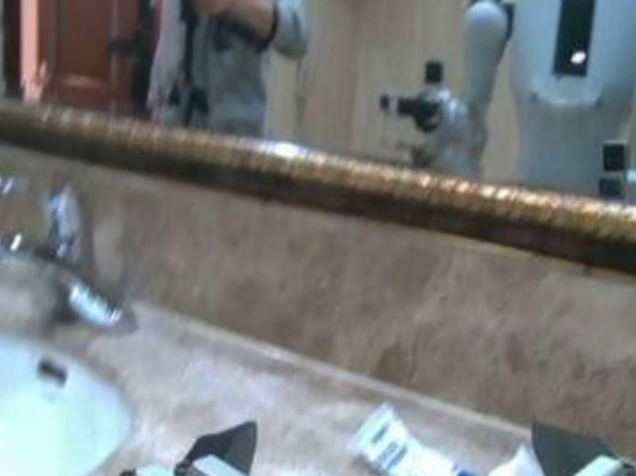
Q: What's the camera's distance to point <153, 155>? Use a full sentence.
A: From where the picture was taken, point <153, 155> is about 72.7 cm away.
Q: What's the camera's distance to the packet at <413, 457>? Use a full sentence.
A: From where the picture was taken, the packet at <413, 457> is about 47.9 cm away.
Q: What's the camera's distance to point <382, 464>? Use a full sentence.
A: From where the picture was taken, point <382, 464> is about 46.3 cm away.
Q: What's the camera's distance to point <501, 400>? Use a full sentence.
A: From where the picture was taken, point <501, 400> is about 55.4 cm away.
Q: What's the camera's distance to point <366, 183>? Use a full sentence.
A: From where the picture was taken, point <366, 183> is about 59.3 cm away.
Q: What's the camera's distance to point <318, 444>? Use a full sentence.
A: From where the picture was taken, point <318, 444> is about 49.8 cm away.
